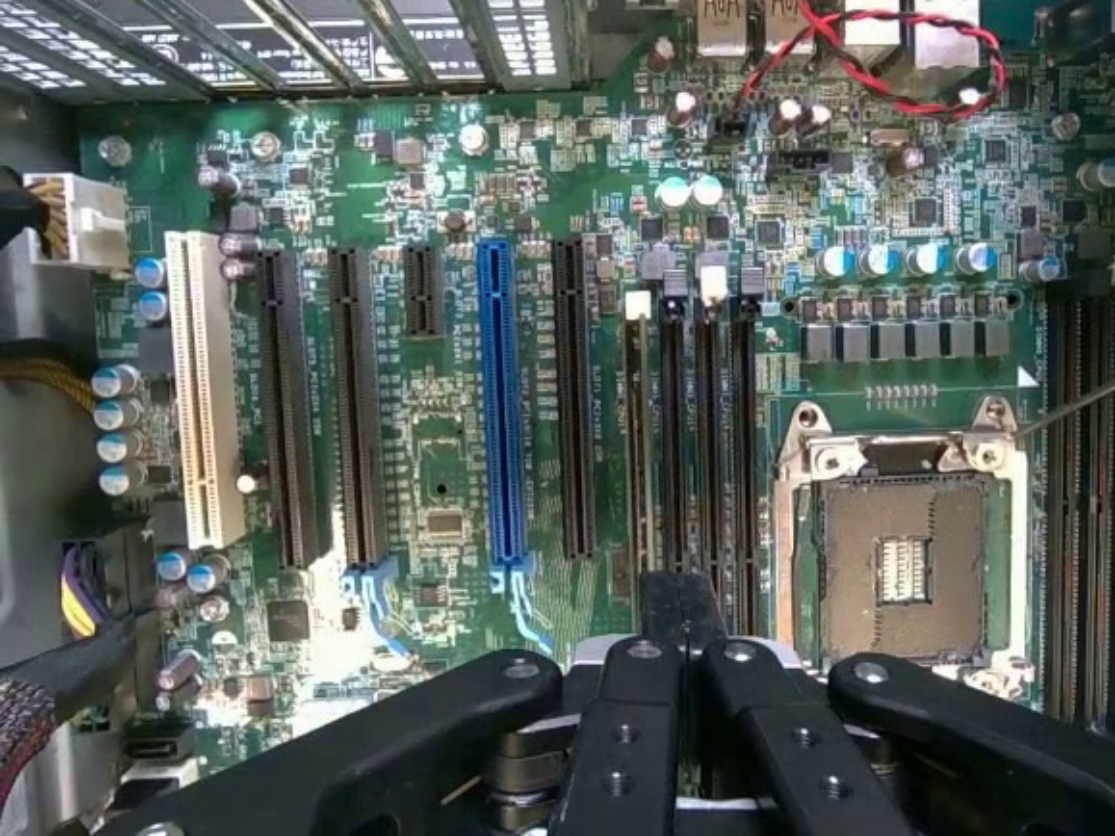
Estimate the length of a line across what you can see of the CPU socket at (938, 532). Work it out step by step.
True size ≈ 7.8 cm
Edge pixels: (775, 536), (1027, 531)
Apparent size = sqrt((1027 - 775)^2 + (536 - 531)^2) = 252 px
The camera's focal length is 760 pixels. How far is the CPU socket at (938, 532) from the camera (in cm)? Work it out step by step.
Distance = focal length * true size / apparent size = 760 * 7.8 / 252 = 23.5 cm
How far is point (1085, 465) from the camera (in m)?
0.228
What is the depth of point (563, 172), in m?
0.217
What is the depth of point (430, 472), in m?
0.223
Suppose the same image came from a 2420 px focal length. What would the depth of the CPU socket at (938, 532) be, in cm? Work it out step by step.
Distance = focal length * true size / apparent size = 2420 * 7.8 / 252 = 74.9 cm
